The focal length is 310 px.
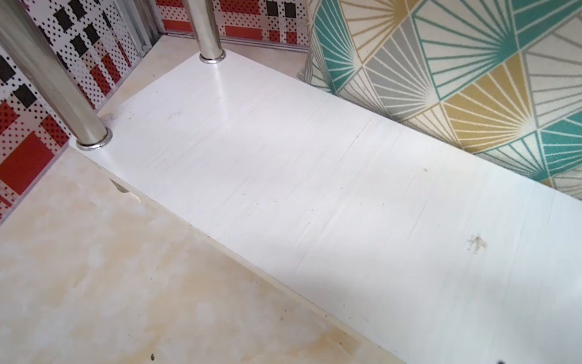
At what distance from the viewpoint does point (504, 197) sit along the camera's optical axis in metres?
0.25

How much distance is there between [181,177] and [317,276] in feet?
0.49

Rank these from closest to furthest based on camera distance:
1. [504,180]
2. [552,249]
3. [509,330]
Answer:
[509,330]
[552,249]
[504,180]

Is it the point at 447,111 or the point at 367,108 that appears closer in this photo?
the point at 447,111

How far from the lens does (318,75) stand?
41.5 cm

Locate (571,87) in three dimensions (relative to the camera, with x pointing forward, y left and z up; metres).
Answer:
(0.199, -0.197, 0.062)

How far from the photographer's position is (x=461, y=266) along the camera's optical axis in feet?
0.73

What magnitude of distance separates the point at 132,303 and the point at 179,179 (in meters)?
0.11

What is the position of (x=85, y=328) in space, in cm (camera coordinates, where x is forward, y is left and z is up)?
(28.9, 17.3, -11.9)

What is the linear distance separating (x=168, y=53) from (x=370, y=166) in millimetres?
405

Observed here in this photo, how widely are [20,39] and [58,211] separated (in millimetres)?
174

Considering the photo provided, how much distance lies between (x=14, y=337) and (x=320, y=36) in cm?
37.8

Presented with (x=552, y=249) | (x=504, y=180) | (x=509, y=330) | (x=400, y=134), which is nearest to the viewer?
(x=509, y=330)

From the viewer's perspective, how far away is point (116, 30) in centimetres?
57.4

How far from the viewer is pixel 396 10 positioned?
0.24 m

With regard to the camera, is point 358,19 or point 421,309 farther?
point 358,19

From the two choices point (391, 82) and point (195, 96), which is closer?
point (391, 82)

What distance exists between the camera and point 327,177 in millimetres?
284

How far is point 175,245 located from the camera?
0.33 metres

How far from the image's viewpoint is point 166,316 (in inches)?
11.31

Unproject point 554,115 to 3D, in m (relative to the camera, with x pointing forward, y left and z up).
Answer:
(0.219, -0.204, 0.049)

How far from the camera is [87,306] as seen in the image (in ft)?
0.99

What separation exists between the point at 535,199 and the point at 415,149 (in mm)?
113
